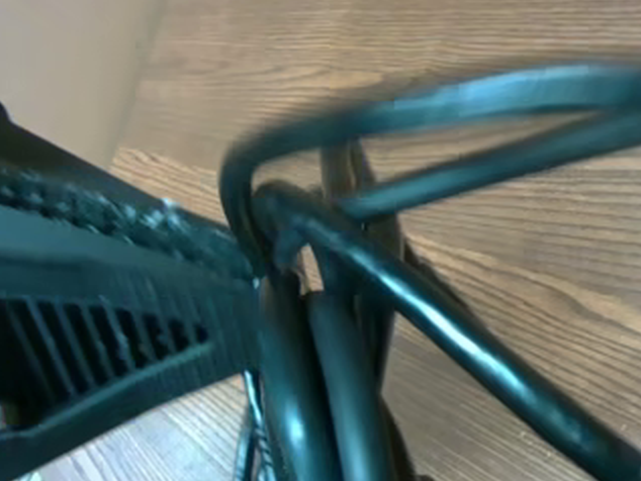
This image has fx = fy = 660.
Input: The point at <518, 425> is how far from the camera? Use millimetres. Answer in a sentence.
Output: Along the camera's viewing axis, the point at <518, 425> is 378 millimetres out.
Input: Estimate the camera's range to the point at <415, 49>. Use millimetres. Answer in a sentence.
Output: The distance from the camera to the point at <415, 49> is 526 millimetres.
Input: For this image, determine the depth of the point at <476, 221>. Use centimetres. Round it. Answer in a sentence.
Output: From the lens, the point at <476, 221> is about 44 centimetres away.
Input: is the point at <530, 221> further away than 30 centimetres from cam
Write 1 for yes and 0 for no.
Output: 1
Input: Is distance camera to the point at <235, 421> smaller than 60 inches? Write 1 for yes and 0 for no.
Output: 1
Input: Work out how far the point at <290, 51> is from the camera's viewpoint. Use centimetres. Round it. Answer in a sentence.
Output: The camera sees the point at <290, 51> at a depth of 66 centimetres.
